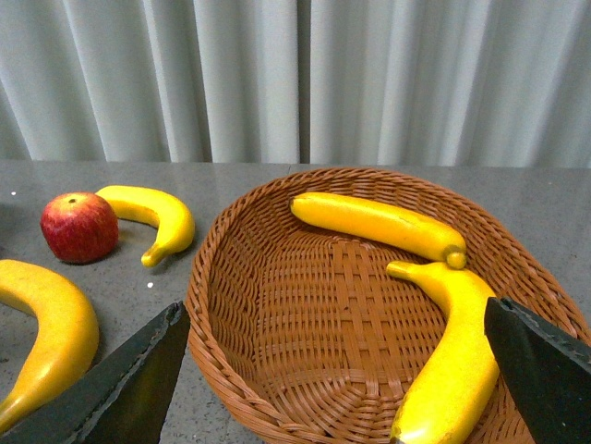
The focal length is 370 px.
Someone meant to say 'the right one' of the yellow banana located at x=413, y=231 and the apple, as the camera sees them, but said 'the left one' by mistake. Which did they intend, the apple or the yellow banana located at x=413, y=231?
the yellow banana

If objects in the photo were listed from top to bottom, which of the yellow banana located at x=413, y=231 or the curved banana located at x=60, y=356 would come later?
the curved banana

Scanning sideways across the image, starting from which edge, left or right, would the yellow banana located at x=413, y=231 turn up later?
left

With x increasing rightward, is the step dx from the image centre to the apple positive?
no

Under the convention that brightness falls off with distance from the lens in a depth image, which object shows up more dimly, the yellow banana located at x=413, y=231 or the curved banana located at x=60, y=356?
the yellow banana

Sorting by position in the frame with the highest in the image listed first, which of the curved banana located at x=60, y=356 or the yellow banana located at x=413, y=231 comes first?
the yellow banana

